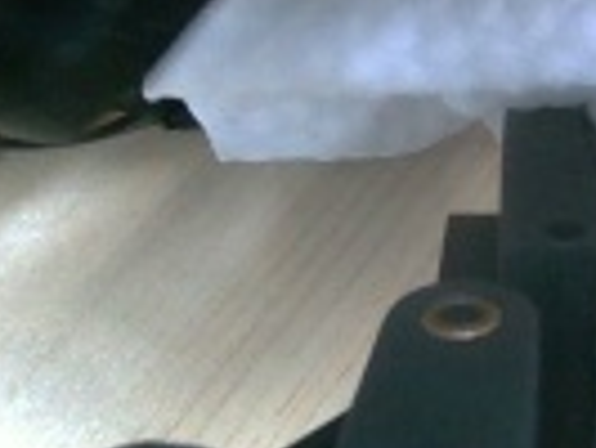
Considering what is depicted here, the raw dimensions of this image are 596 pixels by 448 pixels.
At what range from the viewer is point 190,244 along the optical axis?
4.83 inches

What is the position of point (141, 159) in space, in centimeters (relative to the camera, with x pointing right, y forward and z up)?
(-1.8, 12.5, 0.8)

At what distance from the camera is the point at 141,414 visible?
117 millimetres

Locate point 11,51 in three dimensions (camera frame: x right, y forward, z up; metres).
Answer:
(-0.014, 0.052, 0.009)

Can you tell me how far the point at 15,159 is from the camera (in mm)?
123

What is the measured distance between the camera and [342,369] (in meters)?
0.120

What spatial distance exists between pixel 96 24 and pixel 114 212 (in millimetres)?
70

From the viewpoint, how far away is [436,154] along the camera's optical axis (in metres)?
0.127

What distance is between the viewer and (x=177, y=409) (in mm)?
117

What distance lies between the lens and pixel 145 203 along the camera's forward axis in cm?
12.4

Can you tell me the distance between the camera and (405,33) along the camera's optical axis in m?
0.079

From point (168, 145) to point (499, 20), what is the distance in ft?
0.192
